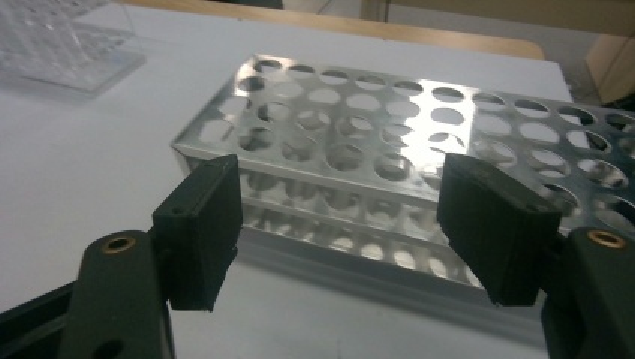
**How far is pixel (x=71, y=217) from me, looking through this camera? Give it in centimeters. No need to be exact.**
22 cm.

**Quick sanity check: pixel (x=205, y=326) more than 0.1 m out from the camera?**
Yes.

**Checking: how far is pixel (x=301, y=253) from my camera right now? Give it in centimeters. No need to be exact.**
21 cm.

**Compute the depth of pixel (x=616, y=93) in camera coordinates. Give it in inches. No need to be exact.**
54 in.

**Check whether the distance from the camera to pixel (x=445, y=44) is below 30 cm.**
No.

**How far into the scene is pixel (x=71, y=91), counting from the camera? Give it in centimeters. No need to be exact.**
33 cm.

